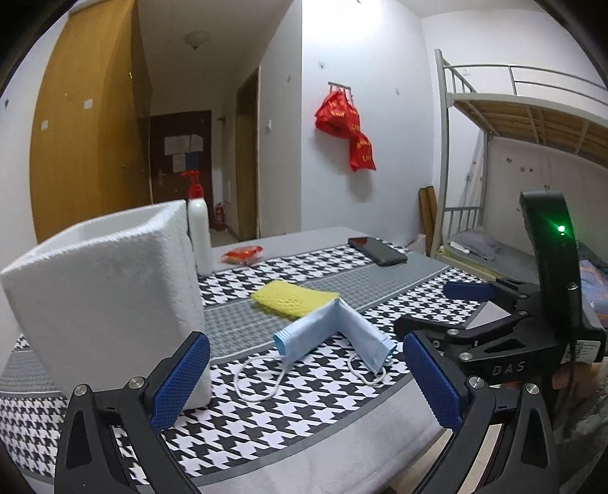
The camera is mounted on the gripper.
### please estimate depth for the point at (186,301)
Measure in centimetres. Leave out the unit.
16

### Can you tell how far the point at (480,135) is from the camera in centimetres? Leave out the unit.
150

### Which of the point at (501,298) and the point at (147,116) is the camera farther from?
point at (147,116)

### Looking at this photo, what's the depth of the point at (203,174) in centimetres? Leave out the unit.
336

